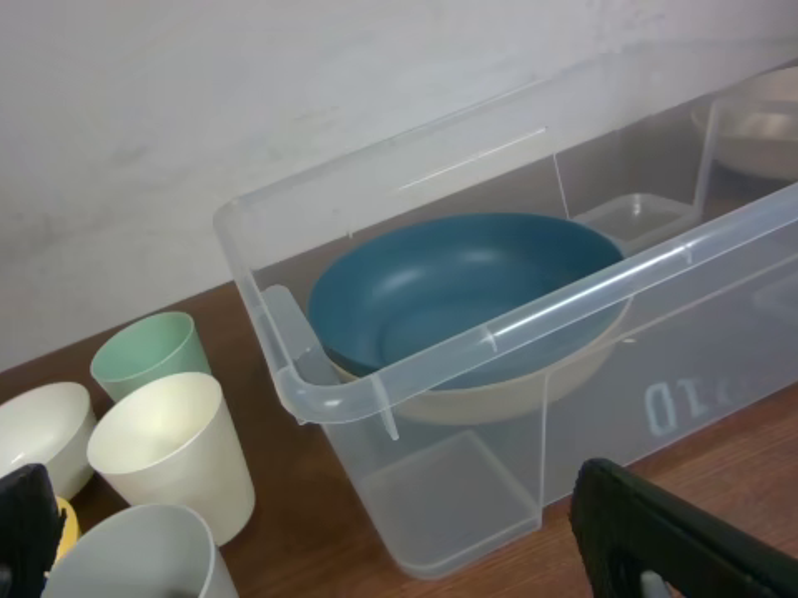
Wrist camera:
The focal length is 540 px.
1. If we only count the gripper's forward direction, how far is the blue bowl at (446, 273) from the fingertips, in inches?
roughly 12.8in
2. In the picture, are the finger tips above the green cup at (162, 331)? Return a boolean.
false
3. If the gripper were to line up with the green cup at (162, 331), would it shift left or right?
left
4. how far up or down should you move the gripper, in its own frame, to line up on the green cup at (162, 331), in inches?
down 4.9in
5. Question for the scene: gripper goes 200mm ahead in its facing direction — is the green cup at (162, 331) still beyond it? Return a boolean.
true
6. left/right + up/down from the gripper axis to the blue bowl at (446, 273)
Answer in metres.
right 0.099m and down 0.097m
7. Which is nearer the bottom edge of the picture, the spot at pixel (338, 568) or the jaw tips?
the spot at pixel (338, 568)
